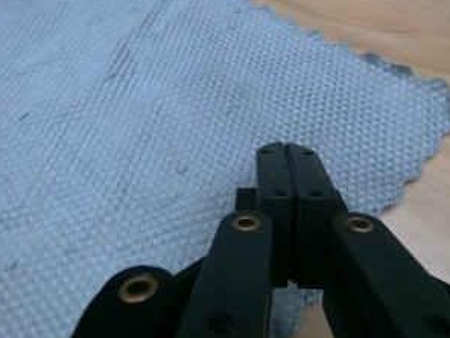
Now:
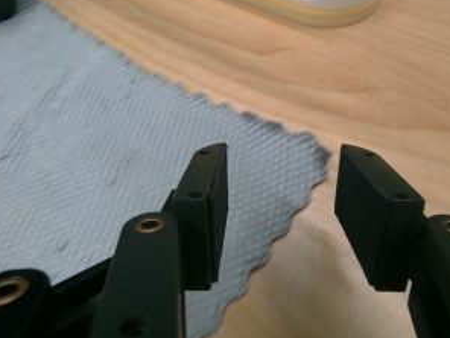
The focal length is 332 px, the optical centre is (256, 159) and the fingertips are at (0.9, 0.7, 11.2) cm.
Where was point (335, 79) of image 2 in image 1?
[379, 19]
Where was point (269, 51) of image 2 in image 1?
out of view
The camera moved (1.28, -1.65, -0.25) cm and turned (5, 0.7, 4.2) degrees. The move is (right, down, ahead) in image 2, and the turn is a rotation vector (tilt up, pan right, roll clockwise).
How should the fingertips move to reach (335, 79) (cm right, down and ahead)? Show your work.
Match in image 1: (379, 19)
Lens distortion: small
Without the rotation = (379, 19) rotated by (-5, -0.7, -4.2) degrees = (361, 44)
Disparity in y = 44 - 79 = -35 px
Pixels from centre = 44 - 159 = -115 px
Depth = (focal length × move down - pixels from centre × move ahead) / disparity = (332 × (-1.65) - (-115) × (-0.25)) / (-35) = (-547.8 - 28.75) / (-35) = -576.55 / (-35) = 16.5 cm
Right of the camera = (x - centre x) × depth / focal length = (335 - 256) × 16.5 / 332 = 3.9 cm
Down from the camera = (y - centre y) × depth / focal length = (79 - 159) × 16.5 / 332 = -4.0 cm
From the fingertips = (right, down, depth) - fingertips = (3.9, -4.0, 16.5) - (0.9, 0.7, 11.2) = (3.0, -4.7, 5.3) cm
Would the fingertips close on that exact spot? no
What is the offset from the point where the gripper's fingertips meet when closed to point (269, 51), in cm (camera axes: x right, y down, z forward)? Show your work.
Match in image 1: out of view, so can't triangulate
Estimated depth ≈ 17.7 cm
Right of the camera = (x - centre x) × depth / focal length = (269 - 256) × 17.7 / 332 = 0.7 cm
Down from the camera = (y - centre y) × depth / focal length = (51 - 159) × 17.7 / 332 = -5.8 cm
From the fingertips = (right, down, depth) - fingertips = (0.7, -5.8, 17.7) - (0.9, 0.7, 11.2) = (-0.2, -6.5, 6.5) cm
Would the fingertips close on that exact spot? no
